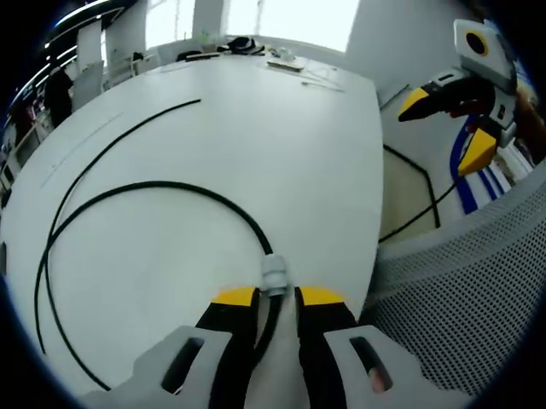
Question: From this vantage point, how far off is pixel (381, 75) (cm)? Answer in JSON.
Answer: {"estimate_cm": 126.7}

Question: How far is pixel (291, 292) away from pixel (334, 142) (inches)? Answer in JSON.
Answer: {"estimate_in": 9.5}

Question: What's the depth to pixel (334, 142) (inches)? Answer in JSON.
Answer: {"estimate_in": 10.8}

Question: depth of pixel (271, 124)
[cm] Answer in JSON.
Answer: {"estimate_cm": 27.9}

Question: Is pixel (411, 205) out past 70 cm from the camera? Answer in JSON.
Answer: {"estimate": true}

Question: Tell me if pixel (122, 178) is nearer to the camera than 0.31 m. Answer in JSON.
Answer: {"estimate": true}

